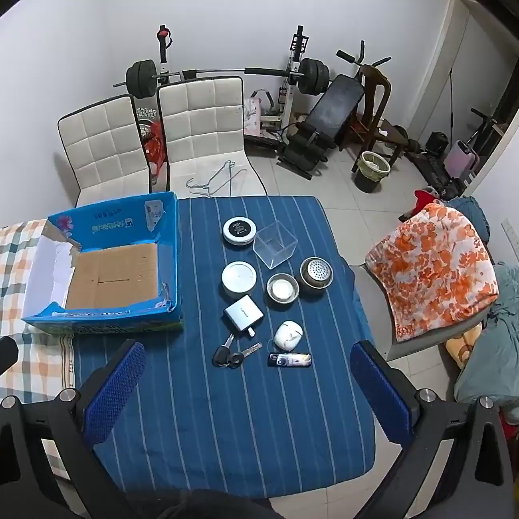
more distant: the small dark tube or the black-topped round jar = the black-topped round jar
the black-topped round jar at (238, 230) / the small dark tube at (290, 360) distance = 290 mm
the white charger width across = 56 mm
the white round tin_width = 69 mm
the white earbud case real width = 46 mm
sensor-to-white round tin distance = 469 mm
